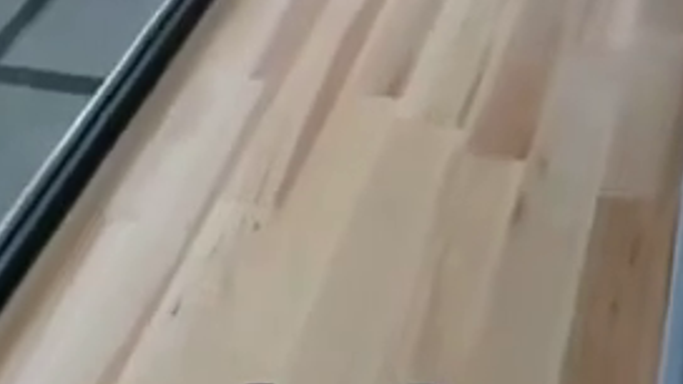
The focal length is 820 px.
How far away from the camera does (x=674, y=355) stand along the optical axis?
1.240ft

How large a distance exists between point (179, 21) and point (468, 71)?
0.757ft

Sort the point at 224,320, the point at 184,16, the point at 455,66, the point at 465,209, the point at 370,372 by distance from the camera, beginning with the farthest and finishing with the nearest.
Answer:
the point at 184,16 → the point at 455,66 → the point at 465,209 → the point at 224,320 → the point at 370,372

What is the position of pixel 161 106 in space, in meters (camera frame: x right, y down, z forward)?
(-0.130, -0.061, 0.589)

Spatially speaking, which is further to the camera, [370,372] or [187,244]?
[187,244]

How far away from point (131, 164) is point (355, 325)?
0.209 m

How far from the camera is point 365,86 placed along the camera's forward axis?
22.66 inches

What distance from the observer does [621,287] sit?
0.432m

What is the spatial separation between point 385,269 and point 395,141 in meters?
0.105

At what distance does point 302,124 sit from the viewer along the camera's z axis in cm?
55.6

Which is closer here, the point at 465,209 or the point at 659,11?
the point at 465,209

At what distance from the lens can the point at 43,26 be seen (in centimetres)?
230.9

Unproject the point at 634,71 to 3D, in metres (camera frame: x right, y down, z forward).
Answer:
(0.186, -0.076, 0.550)

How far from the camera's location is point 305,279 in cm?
46.0

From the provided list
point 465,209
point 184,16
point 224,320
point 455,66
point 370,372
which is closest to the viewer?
point 370,372

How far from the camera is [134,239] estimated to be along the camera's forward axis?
499 mm

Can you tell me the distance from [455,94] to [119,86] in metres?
0.241

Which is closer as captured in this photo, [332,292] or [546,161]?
[332,292]

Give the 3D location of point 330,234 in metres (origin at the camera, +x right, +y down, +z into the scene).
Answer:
(-0.008, 0.026, 0.483)

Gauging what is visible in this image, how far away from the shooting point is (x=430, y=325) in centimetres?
42.9

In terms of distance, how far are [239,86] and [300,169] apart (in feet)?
0.339

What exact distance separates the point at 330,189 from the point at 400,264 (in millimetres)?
75

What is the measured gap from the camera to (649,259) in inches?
17.40
